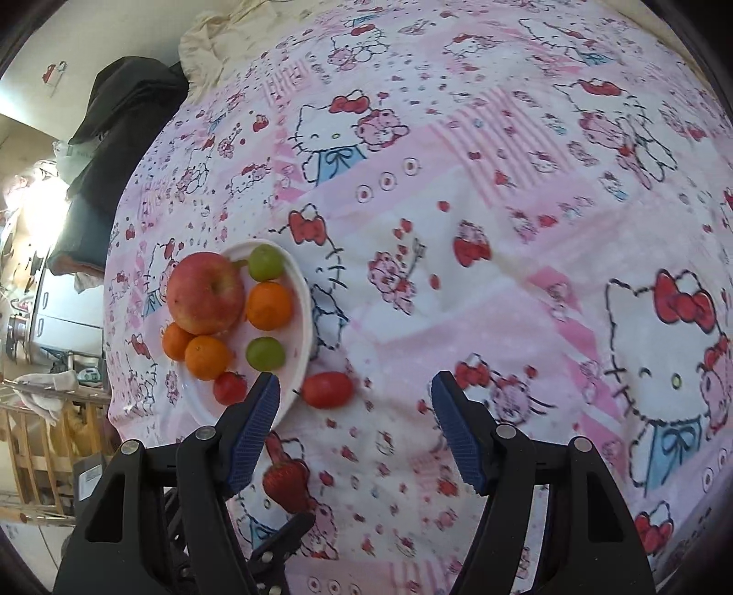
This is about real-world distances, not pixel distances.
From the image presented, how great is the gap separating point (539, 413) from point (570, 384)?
0.03 m

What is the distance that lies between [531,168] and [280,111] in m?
0.32

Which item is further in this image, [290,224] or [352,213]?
[290,224]

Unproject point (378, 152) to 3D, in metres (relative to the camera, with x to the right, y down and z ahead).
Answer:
(0.020, -0.131, 0.218)

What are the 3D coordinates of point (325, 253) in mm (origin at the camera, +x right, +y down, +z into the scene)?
(-24, -42, 230)

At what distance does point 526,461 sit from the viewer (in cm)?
6.1

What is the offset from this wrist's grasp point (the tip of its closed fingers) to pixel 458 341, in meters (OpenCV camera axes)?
(0.064, -0.013, 0.041)

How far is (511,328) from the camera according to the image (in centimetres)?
15.1

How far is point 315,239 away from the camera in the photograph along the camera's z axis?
9.25 inches

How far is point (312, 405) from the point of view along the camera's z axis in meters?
0.19

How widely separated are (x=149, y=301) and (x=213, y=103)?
1.676 feet

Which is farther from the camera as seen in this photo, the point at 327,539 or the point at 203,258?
the point at 203,258

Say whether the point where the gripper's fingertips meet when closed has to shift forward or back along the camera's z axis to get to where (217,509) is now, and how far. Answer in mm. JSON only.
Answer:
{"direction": "back", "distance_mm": 84}

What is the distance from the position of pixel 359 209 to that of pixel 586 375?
0.663ft

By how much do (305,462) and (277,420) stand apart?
4.4 cm

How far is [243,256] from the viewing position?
0.896ft

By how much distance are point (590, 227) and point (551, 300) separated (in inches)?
2.27

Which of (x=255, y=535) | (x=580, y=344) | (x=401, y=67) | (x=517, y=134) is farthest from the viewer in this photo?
(x=401, y=67)

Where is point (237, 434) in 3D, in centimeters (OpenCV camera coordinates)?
(-3.5, 3.9, 7.3)

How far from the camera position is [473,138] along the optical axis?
17.4 cm

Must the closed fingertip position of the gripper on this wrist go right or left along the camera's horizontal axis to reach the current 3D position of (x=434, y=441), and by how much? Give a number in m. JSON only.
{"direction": "right", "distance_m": 0.048}

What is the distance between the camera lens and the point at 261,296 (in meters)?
0.23

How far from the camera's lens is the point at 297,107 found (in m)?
0.29

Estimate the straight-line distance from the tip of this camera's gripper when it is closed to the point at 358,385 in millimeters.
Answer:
70

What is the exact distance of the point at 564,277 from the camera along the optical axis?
137 millimetres

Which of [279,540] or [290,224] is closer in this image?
[279,540]

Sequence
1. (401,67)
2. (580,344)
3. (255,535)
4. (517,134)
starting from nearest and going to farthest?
(580,344) < (517,134) < (255,535) < (401,67)
